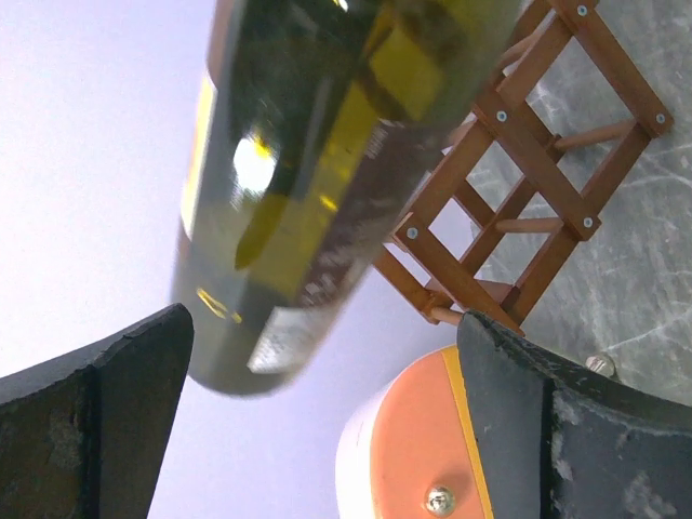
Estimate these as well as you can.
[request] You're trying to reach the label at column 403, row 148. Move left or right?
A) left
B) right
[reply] B)
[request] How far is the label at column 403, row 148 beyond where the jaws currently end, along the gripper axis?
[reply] 1.9 cm
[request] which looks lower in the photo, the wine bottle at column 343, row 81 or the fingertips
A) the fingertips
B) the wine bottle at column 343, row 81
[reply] A)
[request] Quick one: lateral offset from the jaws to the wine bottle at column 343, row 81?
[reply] Right: 0.6 cm
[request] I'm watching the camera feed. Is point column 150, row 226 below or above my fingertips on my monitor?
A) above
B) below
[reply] A)
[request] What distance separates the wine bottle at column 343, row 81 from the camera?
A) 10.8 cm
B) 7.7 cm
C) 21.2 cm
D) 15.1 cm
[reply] A)
